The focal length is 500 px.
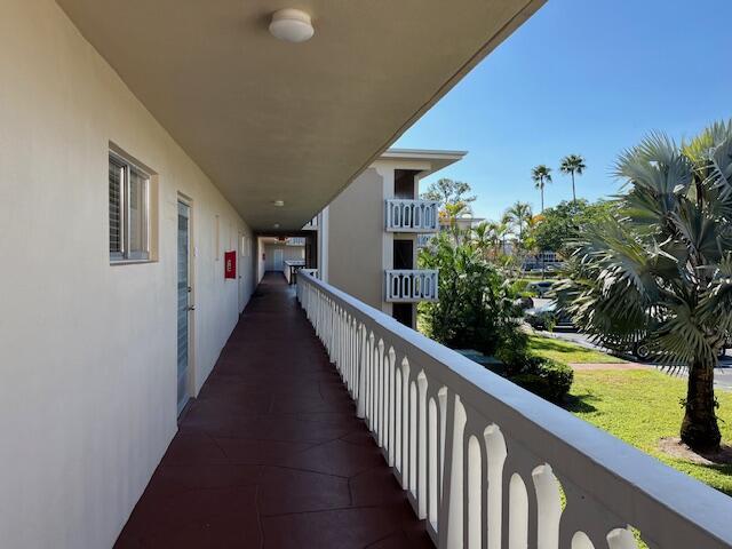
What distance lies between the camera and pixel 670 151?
6.83m

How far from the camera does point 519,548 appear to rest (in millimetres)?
1519

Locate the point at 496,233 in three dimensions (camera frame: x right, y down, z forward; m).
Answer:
(5.46, -1.69, 20.67)

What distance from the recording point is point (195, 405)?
4762 millimetres

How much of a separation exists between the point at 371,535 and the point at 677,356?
595 centimetres

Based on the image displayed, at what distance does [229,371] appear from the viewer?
6.21 metres

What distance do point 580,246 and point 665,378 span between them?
937 cm

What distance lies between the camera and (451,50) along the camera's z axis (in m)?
2.34

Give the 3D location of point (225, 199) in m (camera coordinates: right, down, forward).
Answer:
(-2.28, -1.22, 8.07)

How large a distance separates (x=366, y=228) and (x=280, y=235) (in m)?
5.16

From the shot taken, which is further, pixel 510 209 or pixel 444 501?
pixel 510 209

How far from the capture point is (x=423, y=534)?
8.29ft

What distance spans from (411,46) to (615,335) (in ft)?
20.5

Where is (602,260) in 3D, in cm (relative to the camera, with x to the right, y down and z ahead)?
(335, -20, 704)

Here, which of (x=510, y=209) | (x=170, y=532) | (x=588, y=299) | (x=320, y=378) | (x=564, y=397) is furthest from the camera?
(x=510, y=209)

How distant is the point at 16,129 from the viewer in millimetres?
1563

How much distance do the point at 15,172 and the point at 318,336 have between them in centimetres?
707

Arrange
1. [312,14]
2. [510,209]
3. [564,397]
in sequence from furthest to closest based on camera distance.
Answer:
1. [510,209]
2. [564,397]
3. [312,14]

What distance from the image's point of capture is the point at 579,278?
7.71 meters

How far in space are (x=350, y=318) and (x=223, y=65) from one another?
296cm

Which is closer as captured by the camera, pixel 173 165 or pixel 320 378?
pixel 173 165

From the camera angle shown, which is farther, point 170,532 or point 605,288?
point 605,288

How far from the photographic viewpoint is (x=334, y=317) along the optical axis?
6258mm
